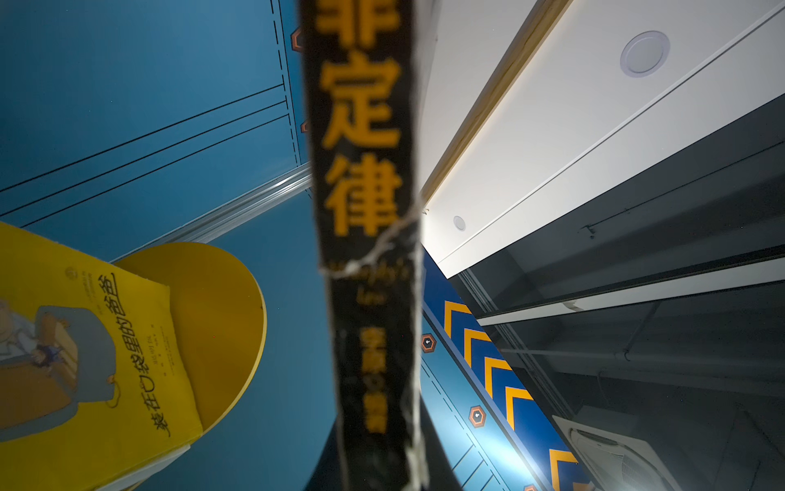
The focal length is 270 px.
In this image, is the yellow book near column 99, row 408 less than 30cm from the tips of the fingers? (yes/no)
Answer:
Yes.
